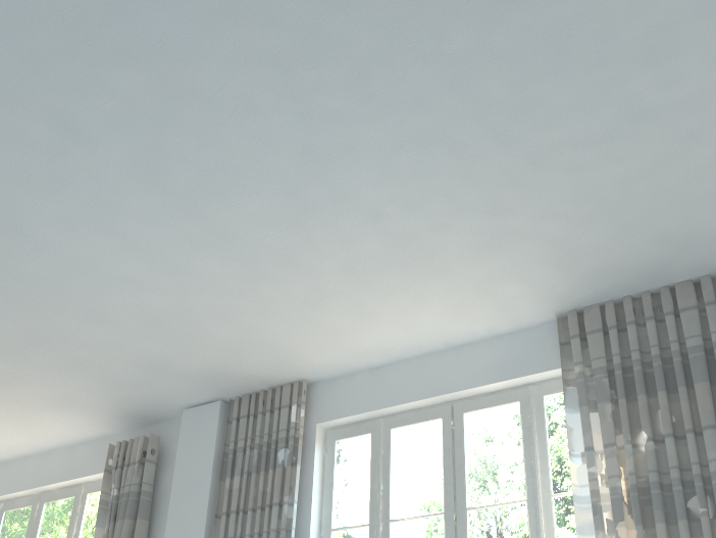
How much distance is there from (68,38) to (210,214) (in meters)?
1.29

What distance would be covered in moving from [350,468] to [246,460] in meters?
0.77

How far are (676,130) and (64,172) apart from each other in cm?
288

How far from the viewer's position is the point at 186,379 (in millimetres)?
6400

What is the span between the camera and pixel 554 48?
3629 millimetres

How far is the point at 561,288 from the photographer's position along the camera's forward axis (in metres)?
5.19

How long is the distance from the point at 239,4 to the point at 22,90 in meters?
1.13

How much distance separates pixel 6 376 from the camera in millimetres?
6459

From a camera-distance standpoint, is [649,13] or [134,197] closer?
[649,13]

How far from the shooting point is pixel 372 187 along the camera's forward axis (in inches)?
175

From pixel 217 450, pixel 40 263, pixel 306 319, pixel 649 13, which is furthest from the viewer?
pixel 217 450

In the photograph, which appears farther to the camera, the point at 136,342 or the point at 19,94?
the point at 136,342

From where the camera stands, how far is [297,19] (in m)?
3.54

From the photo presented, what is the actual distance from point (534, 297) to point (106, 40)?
9.33 ft

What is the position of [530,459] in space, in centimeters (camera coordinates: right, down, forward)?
(100, 110, 529)

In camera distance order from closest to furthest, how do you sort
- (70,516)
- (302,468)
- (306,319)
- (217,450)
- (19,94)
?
(19,94)
(306,319)
(302,468)
(217,450)
(70,516)

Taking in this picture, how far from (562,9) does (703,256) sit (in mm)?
1989

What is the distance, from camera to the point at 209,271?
16.9ft

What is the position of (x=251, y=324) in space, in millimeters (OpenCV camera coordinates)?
(-670, 346, 5673)

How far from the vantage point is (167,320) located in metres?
5.66

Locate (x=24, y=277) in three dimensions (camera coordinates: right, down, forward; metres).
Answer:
(-1.96, 0.05, 5.27)

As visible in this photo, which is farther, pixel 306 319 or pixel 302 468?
pixel 302 468

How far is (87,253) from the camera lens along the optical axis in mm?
5033
